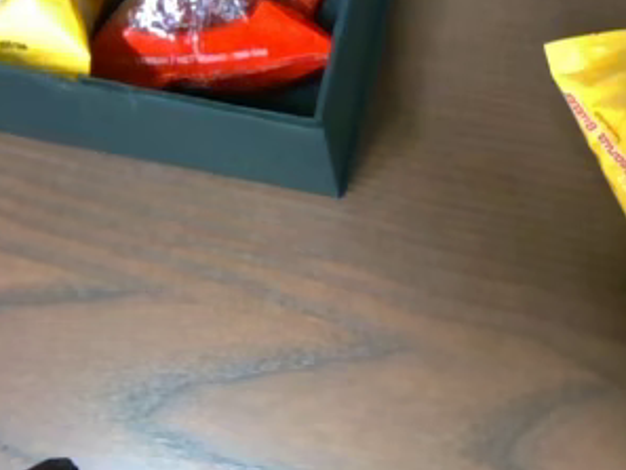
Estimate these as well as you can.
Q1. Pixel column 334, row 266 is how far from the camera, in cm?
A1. 28 cm

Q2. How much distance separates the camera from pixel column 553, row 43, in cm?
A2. 27 cm

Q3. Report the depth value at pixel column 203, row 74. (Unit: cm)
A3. 26 cm

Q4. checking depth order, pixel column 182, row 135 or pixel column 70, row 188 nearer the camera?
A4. pixel column 182, row 135

